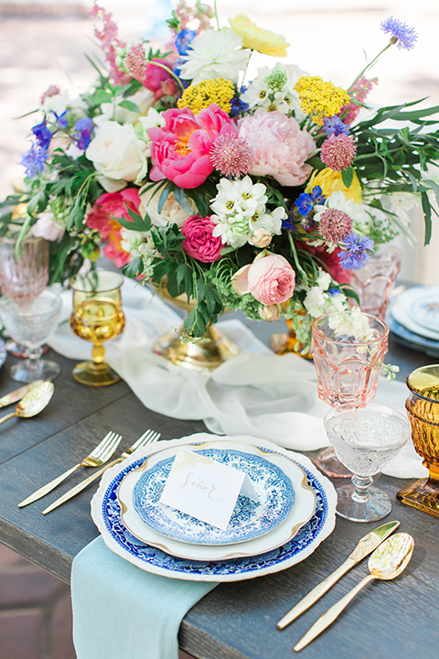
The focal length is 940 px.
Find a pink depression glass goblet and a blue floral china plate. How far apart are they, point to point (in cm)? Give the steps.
Pink depression glass goblet: at (346, 366), depth ≈ 108.4 cm
Blue floral china plate: at (210, 568), depth ≈ 91.3 cm
Difference in the image plane ≈ 24.5 cm
Depth difference = 108.4 - 91.3 = 17.1 cm
Total distance = √(difference in the image plane² + depth difference²) = √(24.5² + 17.1²) = 29.9 cm
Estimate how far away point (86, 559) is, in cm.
94.9
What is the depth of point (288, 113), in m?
1.133
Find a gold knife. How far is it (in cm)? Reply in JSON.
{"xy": [339, 571], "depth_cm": 93.0}
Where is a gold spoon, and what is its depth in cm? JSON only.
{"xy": [378, 570], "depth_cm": 94.1}
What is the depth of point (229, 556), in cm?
91.0
